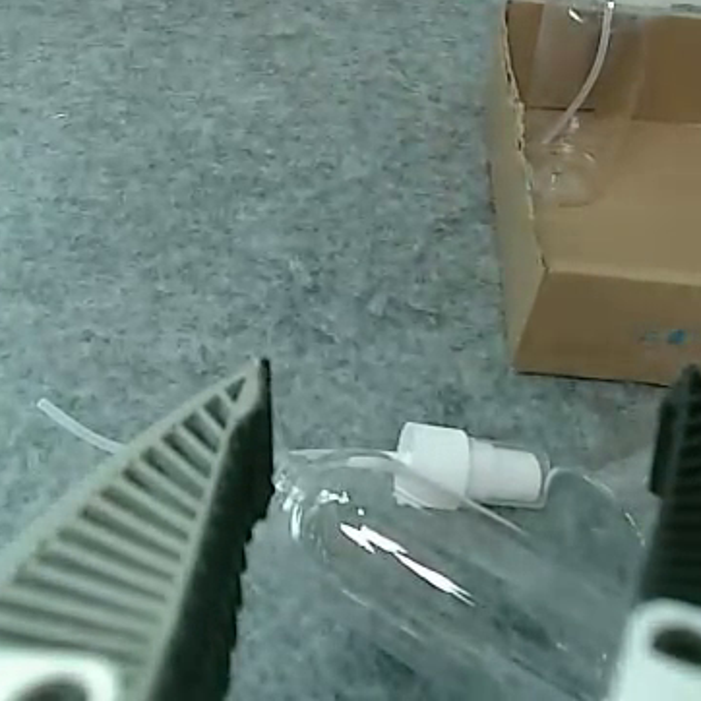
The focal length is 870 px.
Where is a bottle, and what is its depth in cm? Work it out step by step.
Position in the image: (467, 599)
Edge pixels: (399, 655), (483, 508)
Size in the image = √((483 - 399)² + (655 - 508)²) = 169 px
Physical size ≈ 4.5 cm
Depth = focal length · physical size / size in the image = 870 · 4.5 / 169 = 23.2 cm
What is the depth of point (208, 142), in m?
0.367
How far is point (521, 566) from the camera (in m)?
0.246
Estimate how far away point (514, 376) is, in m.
0.303
